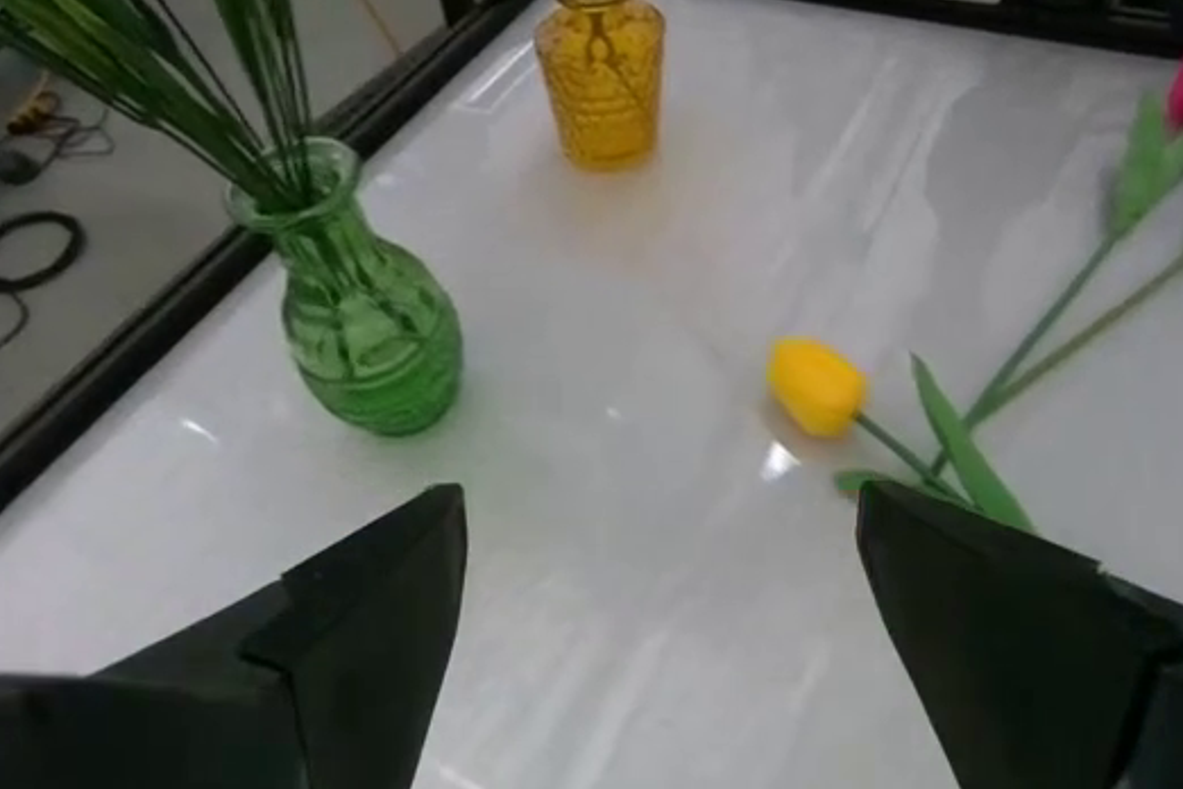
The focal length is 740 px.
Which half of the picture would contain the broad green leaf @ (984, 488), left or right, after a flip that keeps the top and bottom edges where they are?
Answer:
left
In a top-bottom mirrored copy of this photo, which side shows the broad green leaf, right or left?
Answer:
right
